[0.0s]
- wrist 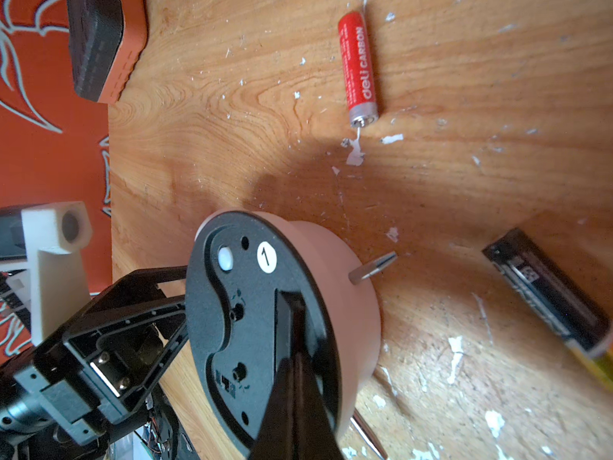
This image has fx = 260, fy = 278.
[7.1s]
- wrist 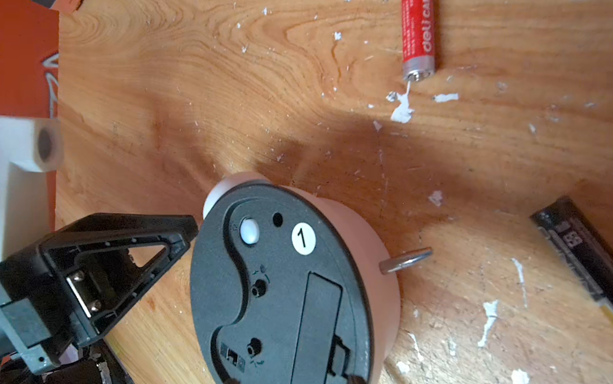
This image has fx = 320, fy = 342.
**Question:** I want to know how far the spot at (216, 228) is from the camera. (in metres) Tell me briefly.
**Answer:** Somewhere near 0.166 meters.

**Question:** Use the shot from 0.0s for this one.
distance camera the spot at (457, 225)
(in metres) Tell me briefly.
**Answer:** Looks like 0.111 meters.

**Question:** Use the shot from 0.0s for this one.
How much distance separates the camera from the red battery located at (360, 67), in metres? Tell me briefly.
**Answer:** Maybe 0.121 meters.

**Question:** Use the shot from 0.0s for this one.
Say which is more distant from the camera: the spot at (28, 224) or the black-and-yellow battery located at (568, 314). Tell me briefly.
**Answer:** Looks like the spot at (28, 224).

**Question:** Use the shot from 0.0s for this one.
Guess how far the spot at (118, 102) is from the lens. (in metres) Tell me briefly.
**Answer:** 0.426 meters or so.

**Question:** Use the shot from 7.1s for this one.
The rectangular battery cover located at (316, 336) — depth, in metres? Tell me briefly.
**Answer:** It's roughly 0.133 meters from the lens.

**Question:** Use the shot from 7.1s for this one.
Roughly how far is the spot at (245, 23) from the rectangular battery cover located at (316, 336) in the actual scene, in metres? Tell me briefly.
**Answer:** I'd say 0.203 meters.

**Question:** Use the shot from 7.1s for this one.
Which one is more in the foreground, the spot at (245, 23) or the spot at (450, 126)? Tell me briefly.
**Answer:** The spot at (450, 126) is closer to the camera.

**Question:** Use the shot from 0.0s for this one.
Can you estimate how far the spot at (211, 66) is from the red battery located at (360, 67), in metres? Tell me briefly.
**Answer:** It comes to 0.167 meters.

